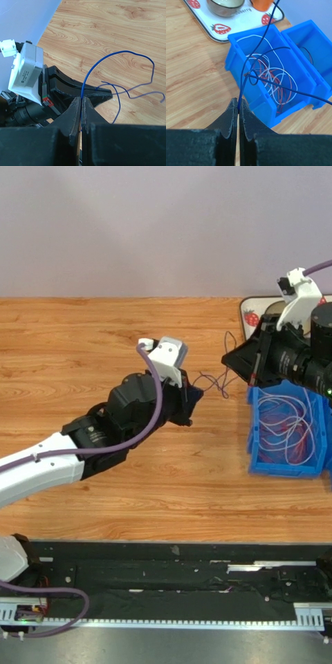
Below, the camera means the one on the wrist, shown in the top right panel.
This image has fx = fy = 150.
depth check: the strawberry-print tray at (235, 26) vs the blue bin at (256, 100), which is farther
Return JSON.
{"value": "strawberry-print tray"}
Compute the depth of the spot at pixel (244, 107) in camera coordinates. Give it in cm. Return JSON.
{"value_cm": 11.7}
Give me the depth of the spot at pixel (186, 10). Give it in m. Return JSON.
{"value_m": 0.484}
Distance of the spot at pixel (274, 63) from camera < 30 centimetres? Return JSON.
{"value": false}
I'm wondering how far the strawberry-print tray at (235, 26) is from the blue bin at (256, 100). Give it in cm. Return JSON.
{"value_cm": 30.3}
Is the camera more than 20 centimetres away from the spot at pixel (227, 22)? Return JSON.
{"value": true}
